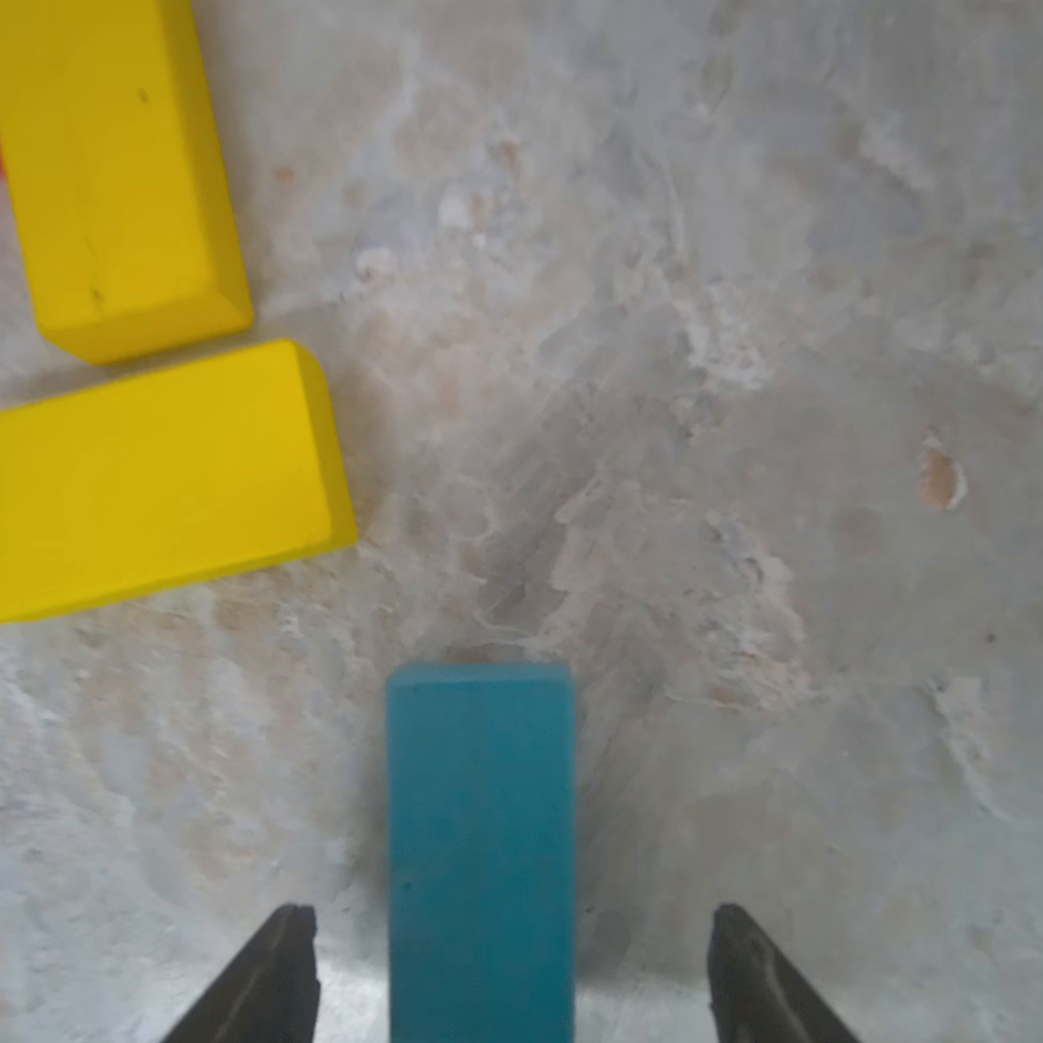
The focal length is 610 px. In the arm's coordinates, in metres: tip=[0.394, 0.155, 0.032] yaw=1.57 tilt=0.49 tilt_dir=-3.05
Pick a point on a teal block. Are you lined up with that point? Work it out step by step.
Teal block: pixel (480, 855)
Going straight down, the gripper lands at: (508, 932)
Gap right in the picture ≈ -0.004 m
Gap up in the picture ≈ 0.012 m
Picture right, in the arm's axes = (cos(yaw), sin(yaw)) = (cos(1.57), sin(1.57)) = (0.001, 1.000)
Picture up, in the arm's axes = (-sin(yaw), cos(yaw)) = (-1.000, 0.001)
Move = gap right × picture right + gap up × picture up = -0.004 × (0.001, 1.000) + 0.012 × (-1.000, 0.001) = (-0.012, -0.004) m
New position = tip + move = (0.394, 0.155) + (-0.012, -0.004) = (0.382, 0.151) m
Length of the move = √((-0.012)² + (-0.004)²) = 0.013 m
Lined up (within 0.02 m)? 0.013 < 0.02, so yes
